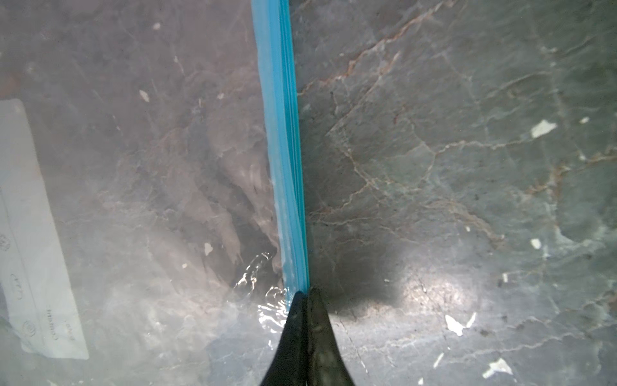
**Question:** Could you estimate how far point (386, 270) is from the camera? Tell me briefly.
**Answer:** The distance from the camera to point (386, 270) is 8.6 centimeters.

**Question:** What's the z-distance of point (174, 173) from the camera? Tell me briefly.
**Answer:** Point (174, 173) lies at roughly 9.5 centimeters from the camera.

**Question:** In this picture, how far from the camera is point (364, 343)? Answer in a sentence.
**Answer:** From the look of it, point (364, 343) is 9.3 centimeters from the camera.

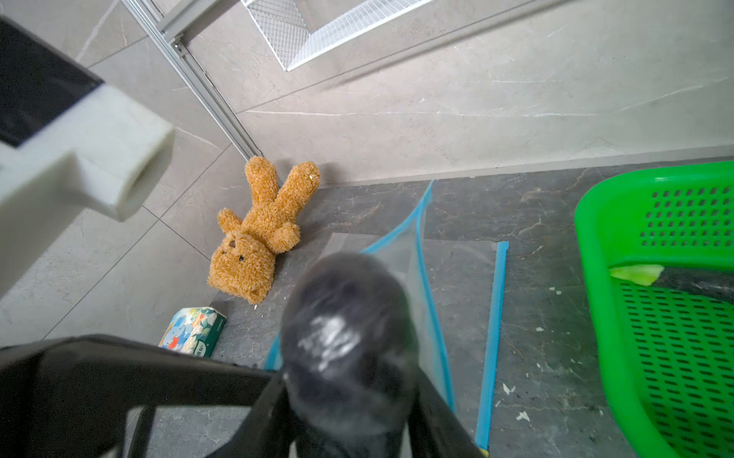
**Question:** Could you estimate how far point (525, 248) is from the camera? Tell me briefly.
**Answer:** The distance from the camera to point (525, 248) is 36.0 centimeters.

**Question:** What's the z-distance of point (296, 185) from the camera? Tell me briefly.
**Answer:** Point (296, 185) lies at roughly 56.2 centimeters from the camera.

**Question:** In this picture, how far from the camera is point (642, 19)? Answer in a sentence.
**Answer:** From the look of it, point (642, 19) is 29.4 centimeters from the camera.

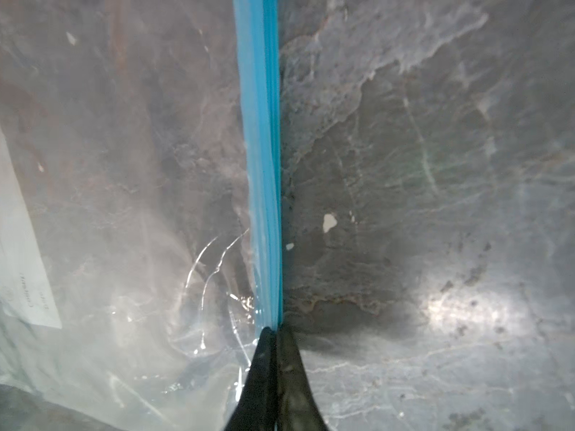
**Question:** Could you estimate how far point (175, 177) is from the camera? Tell me briefly.
**Answer:** The distance from the camera to point (175, 177) is 8.8 centimeters.

**Question:** What's the z-distance of point (165, 347) from the camera? Tell me briefly.
**Answer:** Point (165, 347) lies at roughly 11.6 centimeters from the camera.

**Question:** In this picture, how far from the camera is point (384, 126)? Answer in a sentence.
**Answer:** From the look of it, point (384, 126) is 6.7 centimeters from the camera.

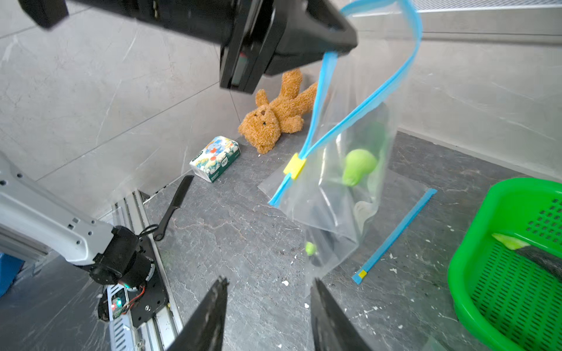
**Question:** Could you estimate how far point (224, 139) is from the camera? Tell me briefly.
**Answer:** The distance from the camera to point (224, 139) is 65.0 centimeters.

**Question:** What's the z-distance of point (55, 240) from the camera? Tell me briefly.
**Answer:** Point (55, 240) lies at roughly 30.3 centimeters from the camera.

**Question:** In this picture, how far from the camera is point (336, 53)? Answer in a sentence.
**Answer:** From the look of it, point (336, 53) is 14.4 centimeters from the camera.

